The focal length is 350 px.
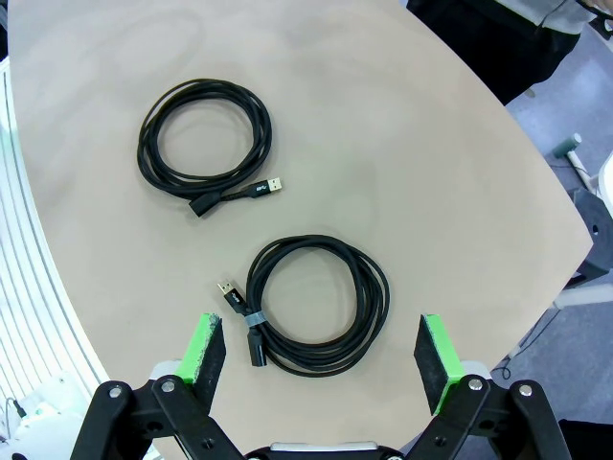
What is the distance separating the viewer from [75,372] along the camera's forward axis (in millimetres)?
434

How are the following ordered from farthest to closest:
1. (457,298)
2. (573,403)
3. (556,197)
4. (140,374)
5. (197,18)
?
(573,403) > (197,18) > (556,197) > (457,298) > (140,374)

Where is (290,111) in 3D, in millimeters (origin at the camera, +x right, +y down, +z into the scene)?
(-19, -146, 384)

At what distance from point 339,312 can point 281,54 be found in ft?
1.066

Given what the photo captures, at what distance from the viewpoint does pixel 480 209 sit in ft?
1.212

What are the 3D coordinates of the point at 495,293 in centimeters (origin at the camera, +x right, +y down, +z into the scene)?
(21.3, 6.3, 34.8)

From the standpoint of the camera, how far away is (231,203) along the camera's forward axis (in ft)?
1.170

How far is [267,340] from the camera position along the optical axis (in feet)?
1.032

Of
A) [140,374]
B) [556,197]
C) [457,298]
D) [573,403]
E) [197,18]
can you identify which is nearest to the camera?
[140,374]

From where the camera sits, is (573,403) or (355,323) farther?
(573,403)

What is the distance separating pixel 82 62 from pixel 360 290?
0.506 metres

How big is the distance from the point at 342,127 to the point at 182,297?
255mm

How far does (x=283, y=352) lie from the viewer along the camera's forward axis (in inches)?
12.38

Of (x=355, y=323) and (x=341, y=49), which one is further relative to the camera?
(x=341, y=49)

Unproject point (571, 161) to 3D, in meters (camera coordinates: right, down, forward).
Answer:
(1.339, -0.387, 1.362)

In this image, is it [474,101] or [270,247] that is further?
[474,101]

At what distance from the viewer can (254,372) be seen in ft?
1.052

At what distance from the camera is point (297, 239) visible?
13.40 inches

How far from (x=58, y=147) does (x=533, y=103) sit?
77.08 inches

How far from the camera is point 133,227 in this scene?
0.346 meters

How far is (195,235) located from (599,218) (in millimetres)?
1253

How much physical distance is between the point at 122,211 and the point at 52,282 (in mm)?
270

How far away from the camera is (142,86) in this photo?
0.386 m
